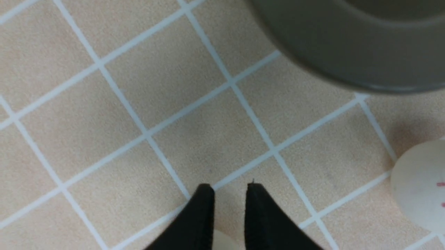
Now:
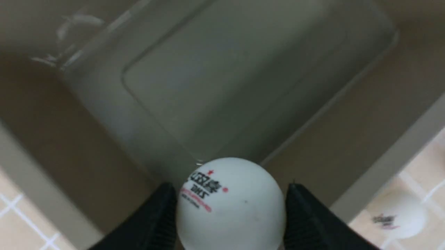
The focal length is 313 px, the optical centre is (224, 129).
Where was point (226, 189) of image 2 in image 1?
moved
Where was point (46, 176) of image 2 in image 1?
out of view
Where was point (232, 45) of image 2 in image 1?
out of view
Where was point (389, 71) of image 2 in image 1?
out of view
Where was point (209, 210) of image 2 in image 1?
moved
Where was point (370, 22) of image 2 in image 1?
out of view
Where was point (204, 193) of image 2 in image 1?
moved
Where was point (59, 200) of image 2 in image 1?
out of view
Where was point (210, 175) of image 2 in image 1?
moved
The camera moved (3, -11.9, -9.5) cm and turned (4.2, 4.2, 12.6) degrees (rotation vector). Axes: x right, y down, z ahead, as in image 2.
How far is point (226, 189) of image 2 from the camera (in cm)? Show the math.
Same point in image 1: it moved, so can't triangulate
Depth ≈ 9.8 cm
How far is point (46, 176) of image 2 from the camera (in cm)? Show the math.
Same point in image 1: out of view, so can't triangulate
Depth ≈ 15.3 cm
